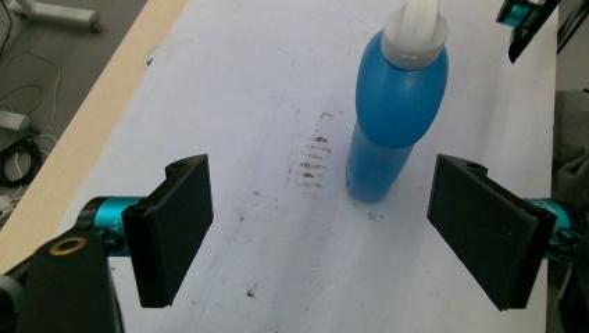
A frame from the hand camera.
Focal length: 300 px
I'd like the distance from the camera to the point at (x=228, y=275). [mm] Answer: roughly 307 mm
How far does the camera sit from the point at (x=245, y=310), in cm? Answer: roughly 29.4 cm
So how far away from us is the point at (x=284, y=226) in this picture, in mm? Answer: roughly 319 mm
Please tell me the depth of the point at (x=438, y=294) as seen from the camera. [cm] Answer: roughly 28.0 cm
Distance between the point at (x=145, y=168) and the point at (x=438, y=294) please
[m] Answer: roughly 0.347 m
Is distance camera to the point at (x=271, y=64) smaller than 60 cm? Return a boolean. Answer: true
